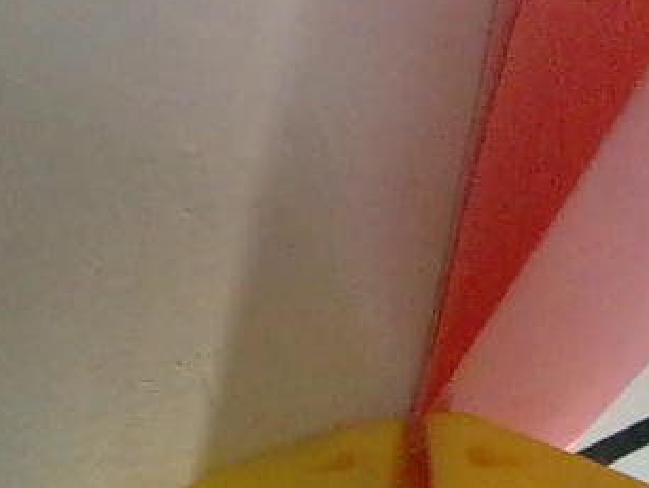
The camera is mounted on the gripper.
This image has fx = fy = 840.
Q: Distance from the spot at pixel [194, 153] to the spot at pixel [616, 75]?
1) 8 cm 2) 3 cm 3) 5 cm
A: 3
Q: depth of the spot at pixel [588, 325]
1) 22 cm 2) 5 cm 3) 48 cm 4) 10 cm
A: 4
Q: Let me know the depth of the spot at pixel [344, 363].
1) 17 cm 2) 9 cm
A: 2
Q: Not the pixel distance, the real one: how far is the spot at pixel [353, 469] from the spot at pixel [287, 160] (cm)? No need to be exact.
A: 3 cm
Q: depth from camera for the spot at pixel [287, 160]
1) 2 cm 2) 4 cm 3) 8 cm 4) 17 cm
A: 3
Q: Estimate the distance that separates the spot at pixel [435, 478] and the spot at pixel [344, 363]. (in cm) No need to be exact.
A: 2 cm
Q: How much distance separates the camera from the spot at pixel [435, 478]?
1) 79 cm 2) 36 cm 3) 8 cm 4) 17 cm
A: 3
